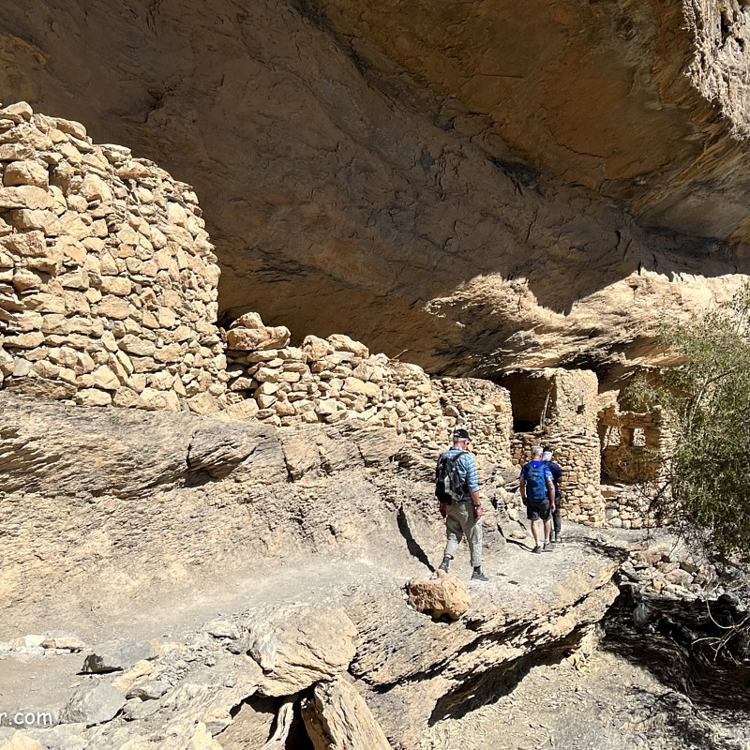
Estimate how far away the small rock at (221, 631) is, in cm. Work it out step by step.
Edges: (202, 627), (240, 632)
Real span ≈ 18.8 cm
Apparent span = √((240 - 202)² + (632 - 627)²) = 38 px
Focal length ≈ 690 px
Depth = focal length · real span / apparent span = 690 · 18.8 / 38 = 341.4 cm
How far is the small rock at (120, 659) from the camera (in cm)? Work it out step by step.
Edges: (83, 662), (158, 649)
Real span ≈ 32.2 cm
Apparent span = √((158 - 83)² + (662 - 649)²) = 76 px
Depth = focal length · real span / apparent span = 690 · 32.2 / 76 = 292.3 cm
